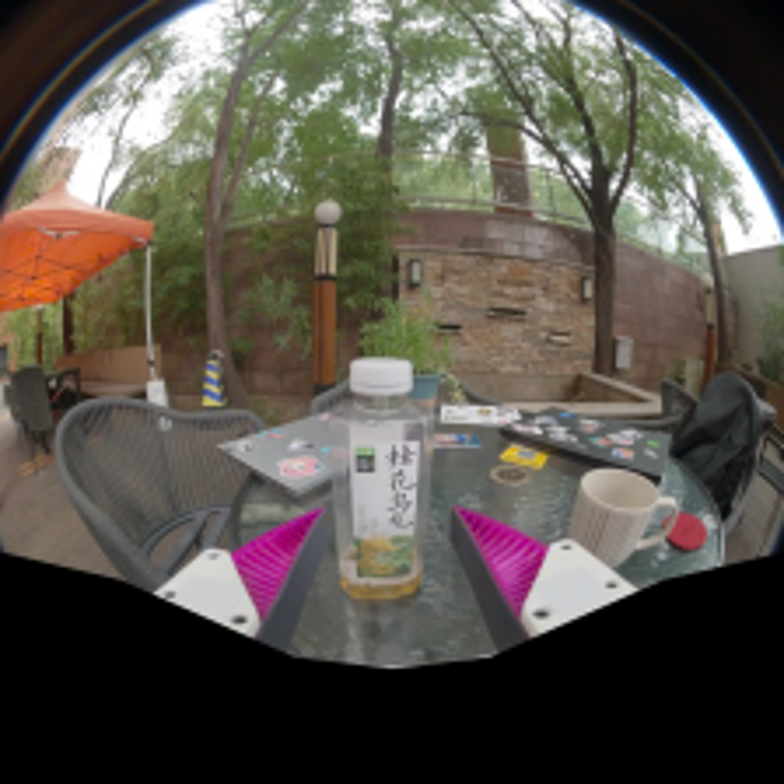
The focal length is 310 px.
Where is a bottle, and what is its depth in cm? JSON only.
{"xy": [379, 446], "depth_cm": 18.8}
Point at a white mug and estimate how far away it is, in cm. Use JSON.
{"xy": [614, 509], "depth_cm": 18.7}
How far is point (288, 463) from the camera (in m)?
0.45
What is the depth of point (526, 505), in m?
0.35
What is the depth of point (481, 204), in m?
2.97
